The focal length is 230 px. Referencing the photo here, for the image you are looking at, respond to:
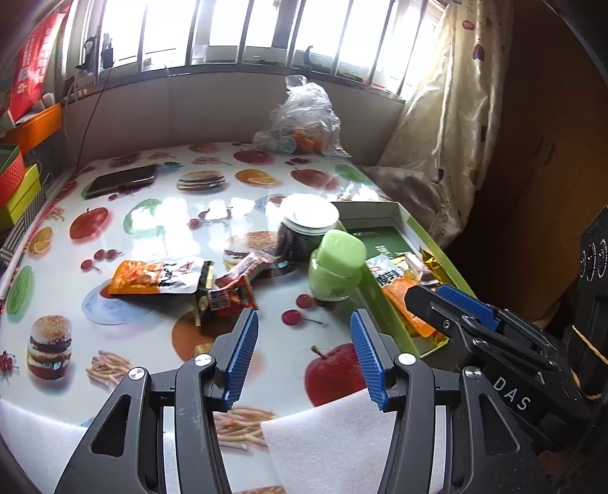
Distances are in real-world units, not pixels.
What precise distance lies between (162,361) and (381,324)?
23.0cm

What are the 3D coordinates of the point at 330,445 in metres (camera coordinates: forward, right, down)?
(0.145, 0.023, 0.157)

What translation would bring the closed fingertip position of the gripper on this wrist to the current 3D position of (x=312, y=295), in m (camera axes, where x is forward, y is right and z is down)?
(0.130, 0.012, 0.010)

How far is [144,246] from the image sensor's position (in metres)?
0.261

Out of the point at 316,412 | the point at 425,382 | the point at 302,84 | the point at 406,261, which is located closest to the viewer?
the point at 425,382

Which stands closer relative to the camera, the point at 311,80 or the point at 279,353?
the point at 279,353

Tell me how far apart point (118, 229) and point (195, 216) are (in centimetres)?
12.9

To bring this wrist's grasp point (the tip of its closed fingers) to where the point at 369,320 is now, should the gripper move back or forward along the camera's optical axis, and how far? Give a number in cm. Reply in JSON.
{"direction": "back", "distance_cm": 2.5}

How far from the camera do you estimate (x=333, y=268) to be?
222 millimetres

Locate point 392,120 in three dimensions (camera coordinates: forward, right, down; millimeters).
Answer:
(702, 328, -489)

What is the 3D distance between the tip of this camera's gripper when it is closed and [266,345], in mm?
100

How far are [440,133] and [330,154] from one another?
38.1cm

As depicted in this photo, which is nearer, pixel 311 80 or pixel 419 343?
pixel 419 343

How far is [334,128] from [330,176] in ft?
0.407

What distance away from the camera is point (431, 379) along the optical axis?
0.063 m

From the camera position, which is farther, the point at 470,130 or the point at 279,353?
the point at 470,130

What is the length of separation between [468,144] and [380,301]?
0.658 m

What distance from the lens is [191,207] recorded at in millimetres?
332

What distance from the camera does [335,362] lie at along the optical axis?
209 mm

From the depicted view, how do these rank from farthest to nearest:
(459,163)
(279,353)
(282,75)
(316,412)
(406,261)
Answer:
(459,163) > (282,75) > (406,261) > (279,353) > (316,412)

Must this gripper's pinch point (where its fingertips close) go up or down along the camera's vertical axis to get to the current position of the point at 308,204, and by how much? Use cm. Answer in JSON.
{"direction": "up", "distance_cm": 9.7}

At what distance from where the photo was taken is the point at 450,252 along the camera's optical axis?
0.835 metres

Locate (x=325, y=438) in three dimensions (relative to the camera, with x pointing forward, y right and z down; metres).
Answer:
(0.150, 0.020, 0.152)

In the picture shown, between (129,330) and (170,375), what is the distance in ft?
0.563

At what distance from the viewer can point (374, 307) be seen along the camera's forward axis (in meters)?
0.251

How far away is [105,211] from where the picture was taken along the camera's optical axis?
289 mm

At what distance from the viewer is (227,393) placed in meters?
0.066
